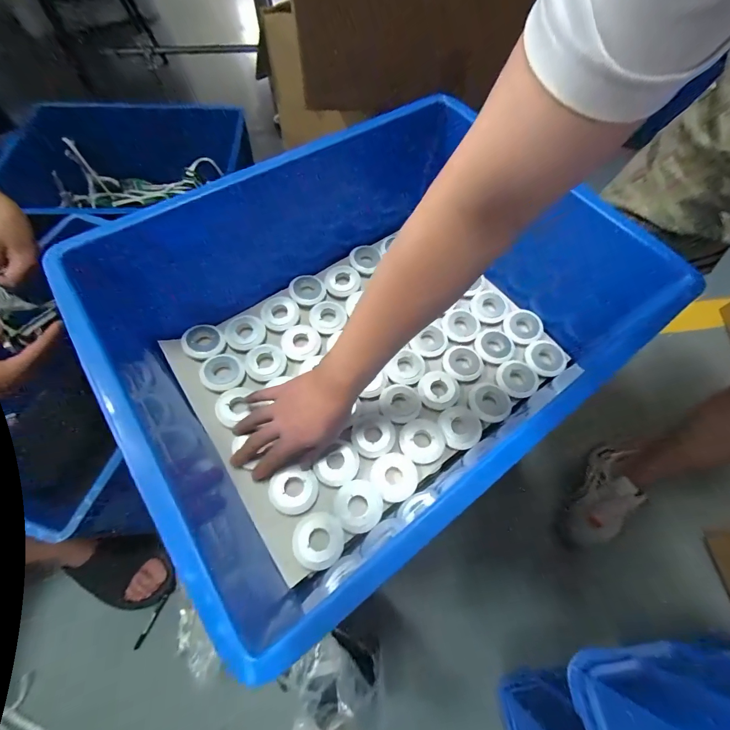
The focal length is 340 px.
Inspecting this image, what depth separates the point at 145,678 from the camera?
617 millimetres

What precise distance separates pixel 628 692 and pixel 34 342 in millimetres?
867

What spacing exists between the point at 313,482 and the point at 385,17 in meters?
0.655

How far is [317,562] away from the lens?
0.371m

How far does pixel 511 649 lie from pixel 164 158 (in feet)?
5.098

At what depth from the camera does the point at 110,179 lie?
38.74 inches

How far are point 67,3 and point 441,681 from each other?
2413 mm

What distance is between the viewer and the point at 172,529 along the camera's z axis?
0.770 feet

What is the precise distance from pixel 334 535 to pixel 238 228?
39.6 centimetres

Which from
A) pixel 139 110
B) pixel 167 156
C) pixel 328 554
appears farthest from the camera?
pixel 167 156

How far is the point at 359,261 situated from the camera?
1.897 feet

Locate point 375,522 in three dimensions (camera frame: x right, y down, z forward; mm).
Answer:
(12, 184, 398)

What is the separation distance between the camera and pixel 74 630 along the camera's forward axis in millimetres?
621

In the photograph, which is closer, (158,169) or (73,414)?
(73,414)

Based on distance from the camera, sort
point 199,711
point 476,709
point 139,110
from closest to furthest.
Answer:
point 199,711 < point 476,709 < point 139,110

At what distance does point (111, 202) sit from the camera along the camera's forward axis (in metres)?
0.987

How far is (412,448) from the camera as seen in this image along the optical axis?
43.6cm

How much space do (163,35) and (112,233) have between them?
1908 millimetres

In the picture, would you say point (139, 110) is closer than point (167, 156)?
Yes

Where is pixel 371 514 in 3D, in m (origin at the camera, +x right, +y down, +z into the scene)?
(0.008, 0.177, 0.402)

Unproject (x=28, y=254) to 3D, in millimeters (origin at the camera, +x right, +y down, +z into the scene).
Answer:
(-520, -170, 525)

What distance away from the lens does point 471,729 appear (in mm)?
661

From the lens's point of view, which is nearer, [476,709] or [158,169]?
[476,709]
